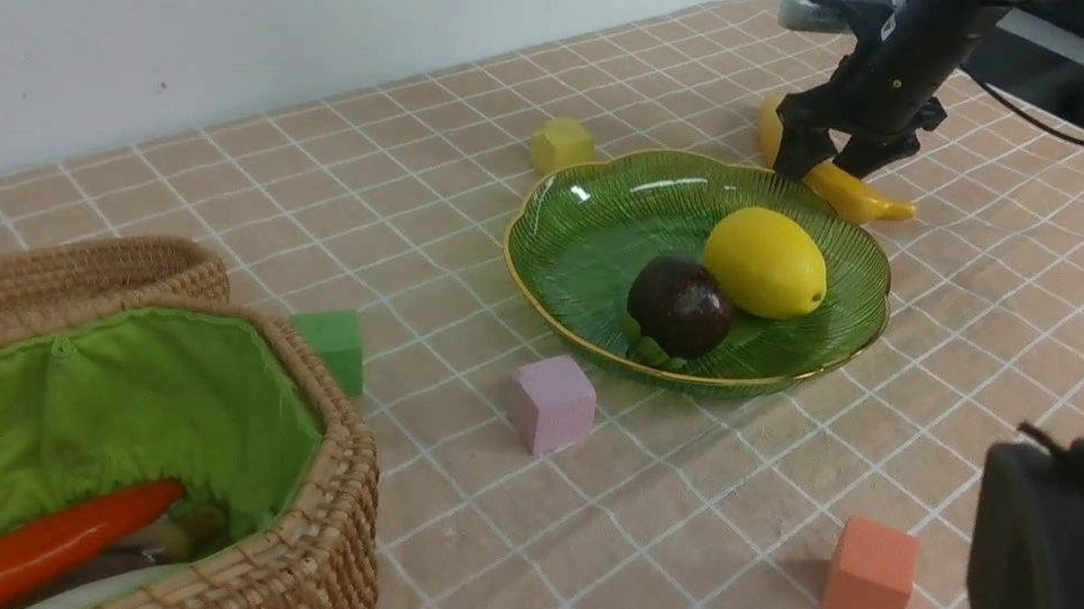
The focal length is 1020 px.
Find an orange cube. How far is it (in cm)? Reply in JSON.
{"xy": [873, 560], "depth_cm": 49.0}
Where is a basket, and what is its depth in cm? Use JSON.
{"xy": [279, 594], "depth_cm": 34.3}
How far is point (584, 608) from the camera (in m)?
0.490
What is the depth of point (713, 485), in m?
0.566
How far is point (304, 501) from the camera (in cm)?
35.9
